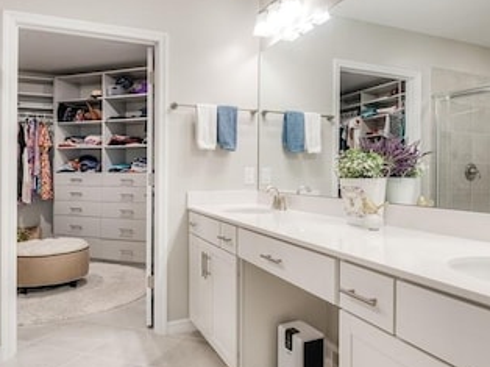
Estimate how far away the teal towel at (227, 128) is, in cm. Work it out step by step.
Endpoints: (227, 105), (226, 150)
Real size ≈ 31.3 cm
Size in pixels = √((227 - 226)² + (150 - 105)²) = 45 px
Focal length ≈ 400 px
Distance from the camera = focal length · real size / size in pixels = 400 · 31.3 / 45 = 278.2 cm
